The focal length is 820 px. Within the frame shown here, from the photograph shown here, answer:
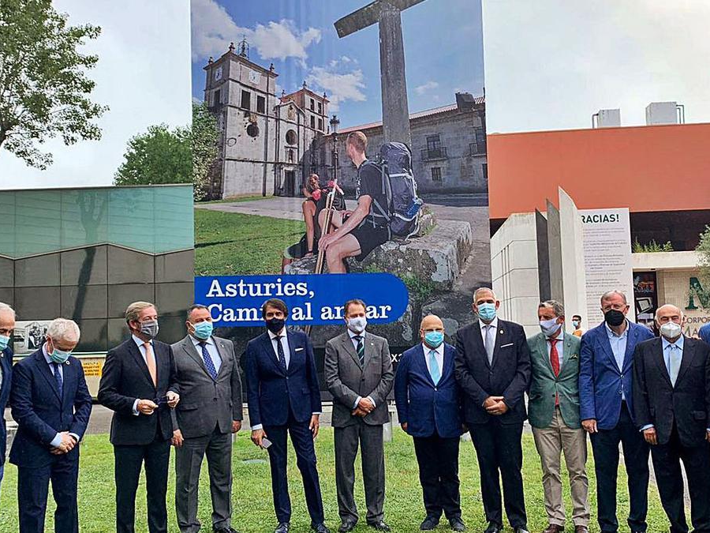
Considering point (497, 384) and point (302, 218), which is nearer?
point (497, 384)

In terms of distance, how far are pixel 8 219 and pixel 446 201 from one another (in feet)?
55.1

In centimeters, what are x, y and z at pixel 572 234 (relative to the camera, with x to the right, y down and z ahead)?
(541, -79, 2024)

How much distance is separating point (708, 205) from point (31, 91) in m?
29.2

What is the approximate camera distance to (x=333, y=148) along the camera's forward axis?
32.9 feet

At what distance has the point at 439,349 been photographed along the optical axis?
645 centimetres

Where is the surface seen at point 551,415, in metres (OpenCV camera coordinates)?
(1.48, 1.12, 6.12)

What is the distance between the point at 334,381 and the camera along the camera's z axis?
6.46m

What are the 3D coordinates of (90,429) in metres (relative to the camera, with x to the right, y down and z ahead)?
(-4.67, 2.87, 14.63)

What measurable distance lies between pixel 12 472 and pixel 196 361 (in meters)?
5.34

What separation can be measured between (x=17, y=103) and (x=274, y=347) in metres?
12.9

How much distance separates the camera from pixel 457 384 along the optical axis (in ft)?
20.8

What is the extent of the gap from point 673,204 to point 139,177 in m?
27.7

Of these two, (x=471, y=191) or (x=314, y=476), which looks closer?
(x=314, y=476)

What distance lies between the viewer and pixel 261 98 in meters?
10.0

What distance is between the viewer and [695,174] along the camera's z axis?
118ft

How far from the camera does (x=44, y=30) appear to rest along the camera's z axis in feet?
56.1

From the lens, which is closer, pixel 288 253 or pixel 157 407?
pixel 157 407

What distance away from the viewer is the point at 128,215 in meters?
22.8

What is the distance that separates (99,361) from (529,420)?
14815 millimetres

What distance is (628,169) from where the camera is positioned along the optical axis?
36305 mm
